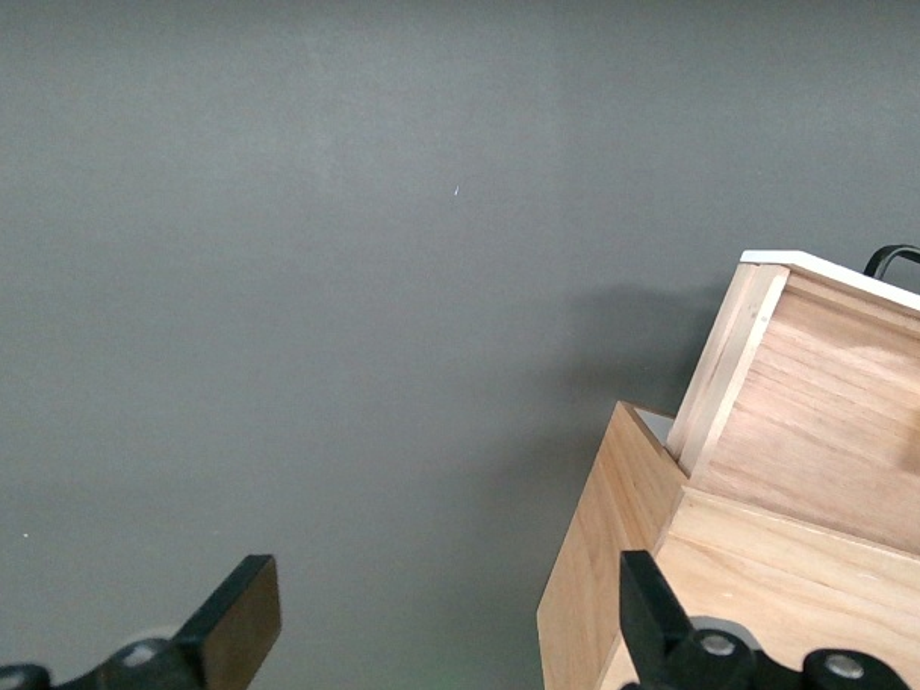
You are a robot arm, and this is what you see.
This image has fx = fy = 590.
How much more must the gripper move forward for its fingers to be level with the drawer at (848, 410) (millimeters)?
~303 millimeters.

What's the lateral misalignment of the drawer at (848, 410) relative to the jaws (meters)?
Right: 0.297 meters.

